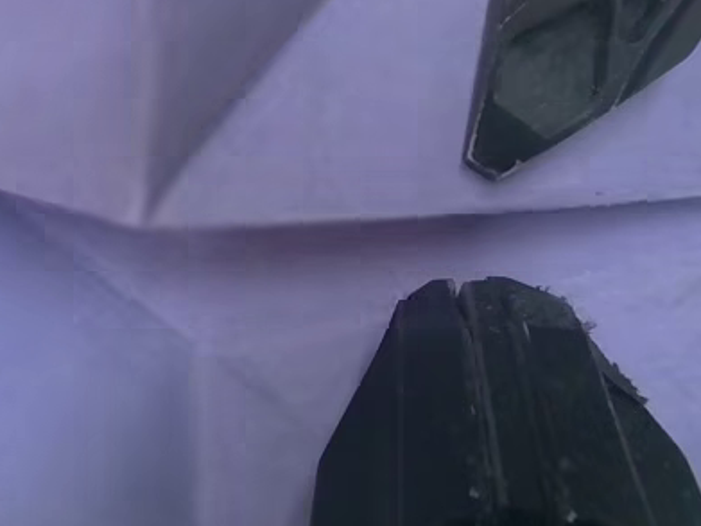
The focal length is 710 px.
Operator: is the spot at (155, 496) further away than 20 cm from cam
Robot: No
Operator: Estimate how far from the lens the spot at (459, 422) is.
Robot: Maybe 0.062 m.
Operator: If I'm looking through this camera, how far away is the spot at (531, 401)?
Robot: The depth is 0.064 m.
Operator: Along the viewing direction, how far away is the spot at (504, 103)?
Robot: The camera is 0.085 m from the spot at (504, 103).
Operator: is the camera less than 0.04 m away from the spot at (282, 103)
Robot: No
